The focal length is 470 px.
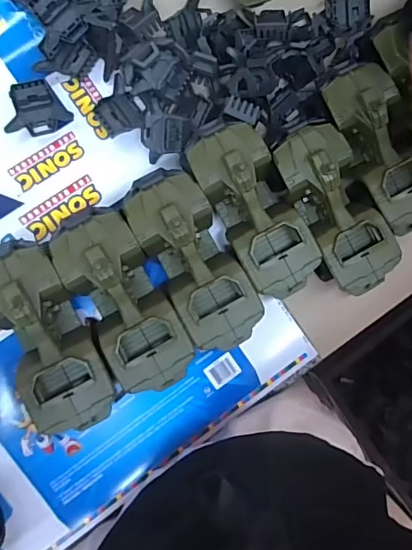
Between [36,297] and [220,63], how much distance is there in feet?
1.02

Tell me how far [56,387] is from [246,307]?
200 mm

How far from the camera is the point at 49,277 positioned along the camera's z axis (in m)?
0.46

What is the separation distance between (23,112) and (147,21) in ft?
0.53

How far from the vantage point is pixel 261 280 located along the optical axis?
473mm

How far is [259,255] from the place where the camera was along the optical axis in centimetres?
49.8

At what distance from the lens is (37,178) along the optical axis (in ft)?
1.69

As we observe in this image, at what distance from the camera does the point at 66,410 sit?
462 mm

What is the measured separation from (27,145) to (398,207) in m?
0.40

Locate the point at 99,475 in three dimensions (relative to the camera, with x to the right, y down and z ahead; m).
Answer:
(-0.113, 0.213, 0.538)

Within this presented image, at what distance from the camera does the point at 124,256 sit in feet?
1.52

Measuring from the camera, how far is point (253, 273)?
47.3 cm

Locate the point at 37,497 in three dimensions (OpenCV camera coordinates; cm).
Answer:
(-17.4, 23.0, 52.9)

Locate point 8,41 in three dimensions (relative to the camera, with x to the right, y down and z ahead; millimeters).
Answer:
(-211, -251, 505)

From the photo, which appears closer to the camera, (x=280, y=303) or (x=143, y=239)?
(x=143, y=239)

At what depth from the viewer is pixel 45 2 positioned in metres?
0.47

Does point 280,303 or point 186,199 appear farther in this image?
point 280,303

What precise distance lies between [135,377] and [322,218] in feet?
0.84

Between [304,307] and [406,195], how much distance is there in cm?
49.0

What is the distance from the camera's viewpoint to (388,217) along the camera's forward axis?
48.1 centimetres
